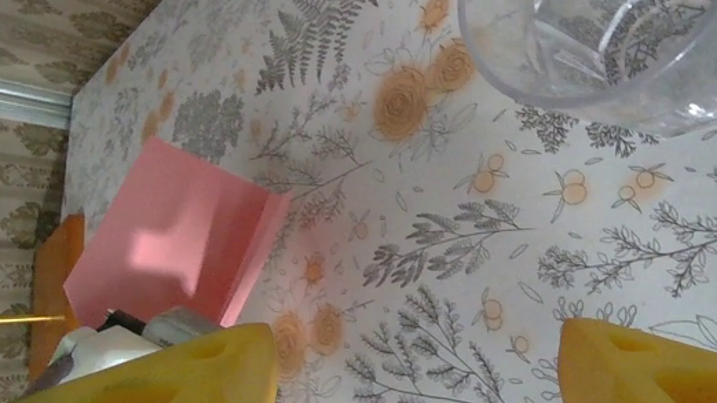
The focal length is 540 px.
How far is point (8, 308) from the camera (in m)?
0.71
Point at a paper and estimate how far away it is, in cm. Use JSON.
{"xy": [185, 235], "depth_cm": 33.5}
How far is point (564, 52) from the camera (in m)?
0.22
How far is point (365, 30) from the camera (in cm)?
34.9
